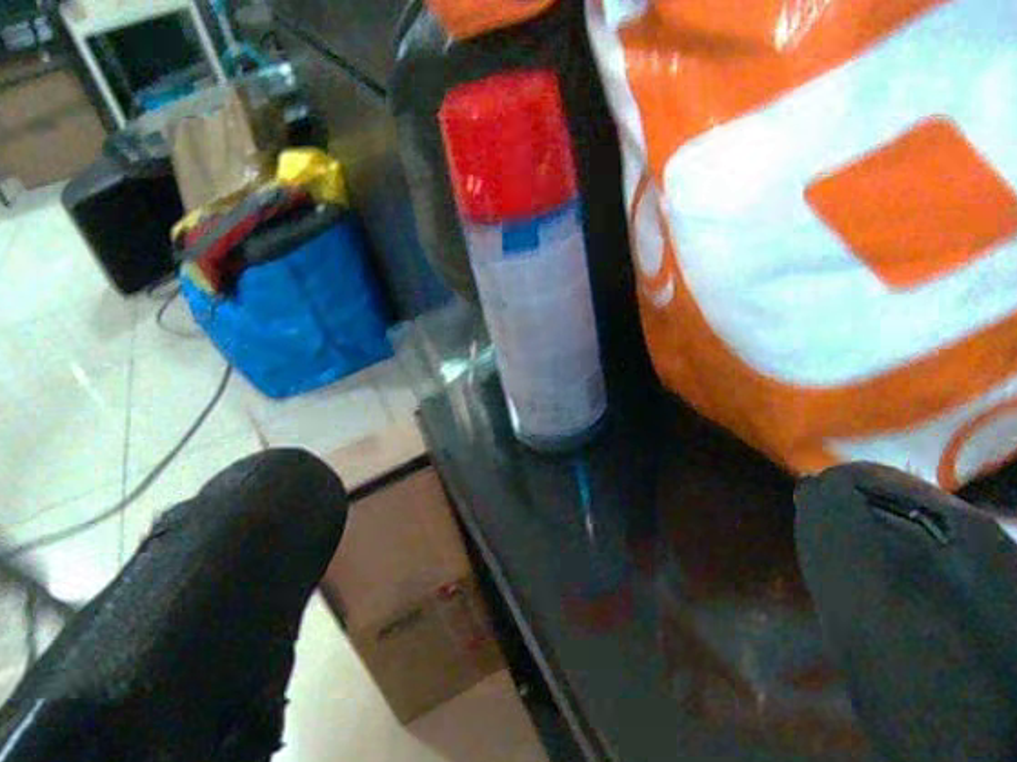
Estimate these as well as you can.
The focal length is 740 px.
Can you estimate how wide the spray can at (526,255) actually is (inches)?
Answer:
2.2
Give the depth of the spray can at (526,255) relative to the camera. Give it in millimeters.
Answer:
353
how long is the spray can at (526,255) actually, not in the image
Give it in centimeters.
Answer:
19.5
